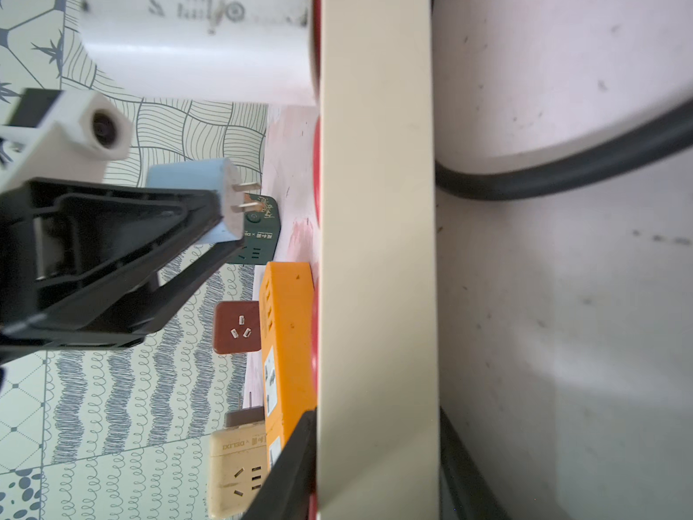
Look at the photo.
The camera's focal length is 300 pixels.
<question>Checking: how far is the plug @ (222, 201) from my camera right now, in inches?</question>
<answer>6.1</answer>
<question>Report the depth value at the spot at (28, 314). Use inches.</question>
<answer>5.0</answer>
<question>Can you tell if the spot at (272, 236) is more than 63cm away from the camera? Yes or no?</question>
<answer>no</answer>
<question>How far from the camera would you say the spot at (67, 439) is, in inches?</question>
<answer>18.9</answer>
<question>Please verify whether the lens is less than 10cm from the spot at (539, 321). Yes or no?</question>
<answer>yes</answer>
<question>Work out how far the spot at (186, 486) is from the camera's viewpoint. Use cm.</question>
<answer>56.4</answer>
